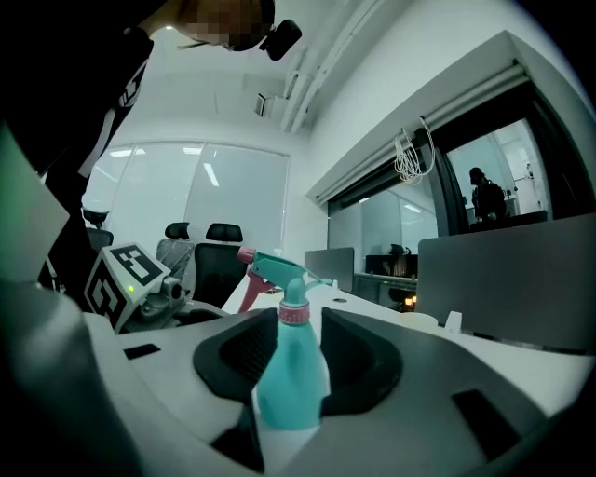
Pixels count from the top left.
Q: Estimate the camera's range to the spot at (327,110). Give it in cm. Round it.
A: ~134 centimeters.
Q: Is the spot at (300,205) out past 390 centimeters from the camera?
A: No.
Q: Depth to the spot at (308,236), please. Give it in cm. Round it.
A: ~175 centimeters.
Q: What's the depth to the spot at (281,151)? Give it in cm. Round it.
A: ~171 centimeters.
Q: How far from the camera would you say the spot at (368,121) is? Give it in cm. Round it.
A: ~72 centimeters.
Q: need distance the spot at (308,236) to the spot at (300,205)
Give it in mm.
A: ~403 millimeters.
